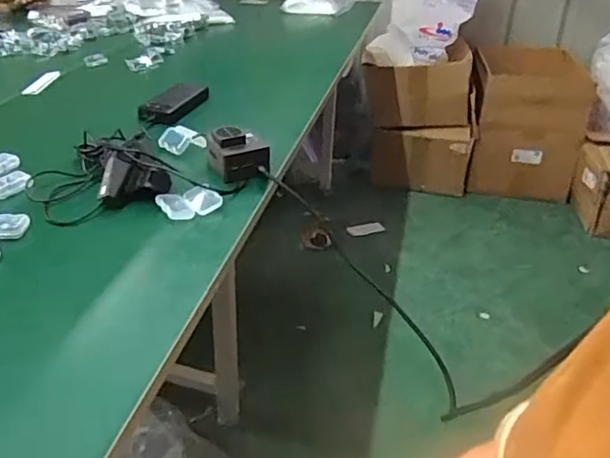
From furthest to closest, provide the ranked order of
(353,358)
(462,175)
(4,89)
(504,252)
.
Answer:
(462,175), (504,252), (353,358), (4,89)

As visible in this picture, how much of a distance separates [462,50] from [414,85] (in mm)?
339

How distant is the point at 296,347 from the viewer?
146.1cm

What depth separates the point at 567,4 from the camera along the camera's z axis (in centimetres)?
216.3

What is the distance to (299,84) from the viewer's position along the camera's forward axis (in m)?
1.813

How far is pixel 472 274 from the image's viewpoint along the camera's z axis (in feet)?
5.850

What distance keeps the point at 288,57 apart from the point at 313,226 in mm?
566

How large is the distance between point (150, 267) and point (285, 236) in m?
1.187

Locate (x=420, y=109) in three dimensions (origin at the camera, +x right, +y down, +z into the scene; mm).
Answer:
(412, -441, 2032)

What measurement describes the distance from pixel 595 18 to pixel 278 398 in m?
1.871

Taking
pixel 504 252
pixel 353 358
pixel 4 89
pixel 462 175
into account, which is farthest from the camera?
pixel 462 175

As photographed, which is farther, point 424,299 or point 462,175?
point 462,175

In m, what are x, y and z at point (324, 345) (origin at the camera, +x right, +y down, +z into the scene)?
(0.042, 0.292, 1.484)

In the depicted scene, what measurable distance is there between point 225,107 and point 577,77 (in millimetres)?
1295

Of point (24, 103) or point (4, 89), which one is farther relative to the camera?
point (4, 89)

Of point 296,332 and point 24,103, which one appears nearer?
point 24,103

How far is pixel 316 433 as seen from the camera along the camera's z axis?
1312 mm

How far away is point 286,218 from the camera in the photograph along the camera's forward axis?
189.0 centimetres

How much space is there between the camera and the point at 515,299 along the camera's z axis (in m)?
1.690

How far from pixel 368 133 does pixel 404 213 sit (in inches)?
17.81

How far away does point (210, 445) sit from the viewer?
1207 millimetres

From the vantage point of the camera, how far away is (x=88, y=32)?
1.361 m

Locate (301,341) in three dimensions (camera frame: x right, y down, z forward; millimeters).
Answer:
(-17, 281, 1482)
